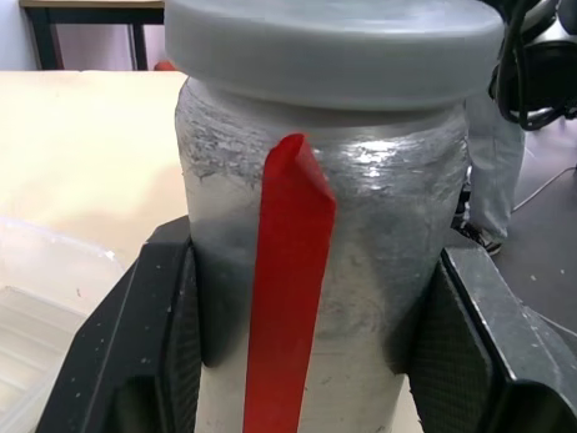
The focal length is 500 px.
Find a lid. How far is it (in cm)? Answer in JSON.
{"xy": [291, 38], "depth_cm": 5.7}
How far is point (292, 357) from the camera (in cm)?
7.3
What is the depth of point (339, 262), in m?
0.07
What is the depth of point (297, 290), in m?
0.07
